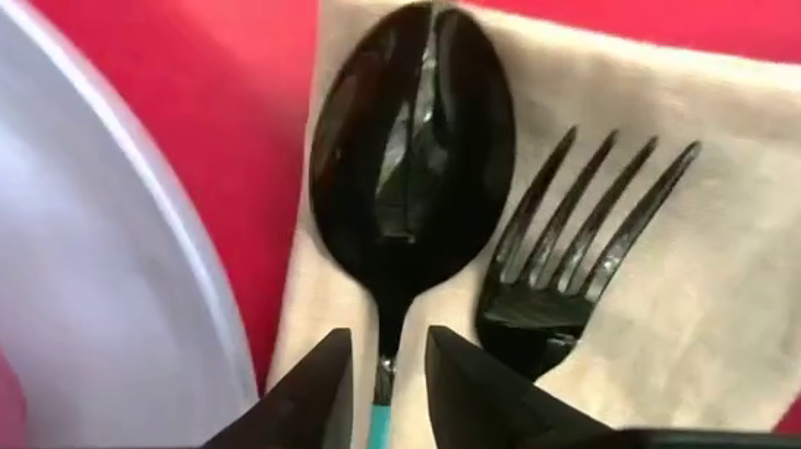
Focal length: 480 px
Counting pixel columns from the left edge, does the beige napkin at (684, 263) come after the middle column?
yes
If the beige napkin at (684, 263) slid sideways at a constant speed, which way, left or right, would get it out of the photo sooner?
right
